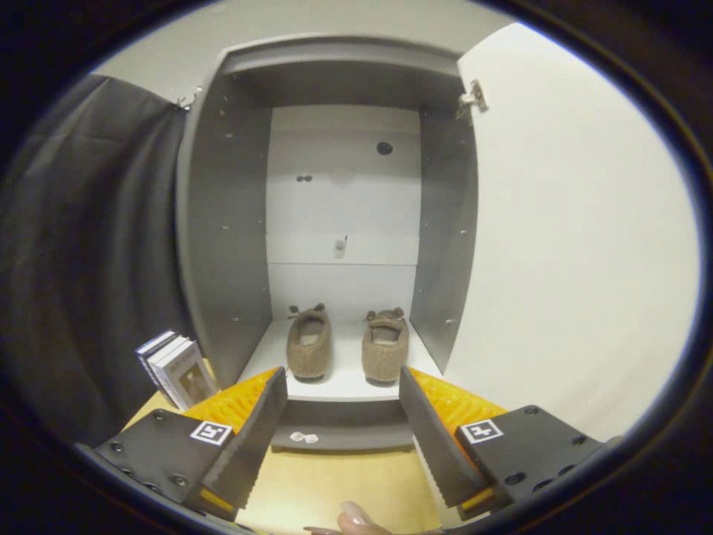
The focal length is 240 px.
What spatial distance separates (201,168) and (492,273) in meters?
0.378

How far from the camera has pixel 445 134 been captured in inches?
13.47

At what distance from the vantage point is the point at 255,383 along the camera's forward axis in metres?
0.112

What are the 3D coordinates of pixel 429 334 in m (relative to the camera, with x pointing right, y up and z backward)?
(0.139, -0.144, -0.430)

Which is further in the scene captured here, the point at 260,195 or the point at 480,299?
the point at 260,195

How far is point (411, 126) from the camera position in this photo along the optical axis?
1.524 feet

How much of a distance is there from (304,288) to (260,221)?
0.200m

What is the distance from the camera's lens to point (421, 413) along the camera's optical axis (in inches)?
3.68

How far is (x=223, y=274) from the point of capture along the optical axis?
1.037 feet

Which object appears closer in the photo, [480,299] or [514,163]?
[514,163]

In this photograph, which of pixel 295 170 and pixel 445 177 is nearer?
pixel 445 177

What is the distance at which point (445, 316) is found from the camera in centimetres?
36.9

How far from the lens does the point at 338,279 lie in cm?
54.8

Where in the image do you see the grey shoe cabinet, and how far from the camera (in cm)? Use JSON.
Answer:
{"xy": [226, 223], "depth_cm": 31.6}

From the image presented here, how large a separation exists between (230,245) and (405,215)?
0.360 meters

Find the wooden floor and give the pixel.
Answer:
[329,483]

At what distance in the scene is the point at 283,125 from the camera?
44.6 cm

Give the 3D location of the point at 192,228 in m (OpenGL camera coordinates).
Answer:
(-0.189, 0.054, -0.234)

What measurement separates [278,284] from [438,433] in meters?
0.519
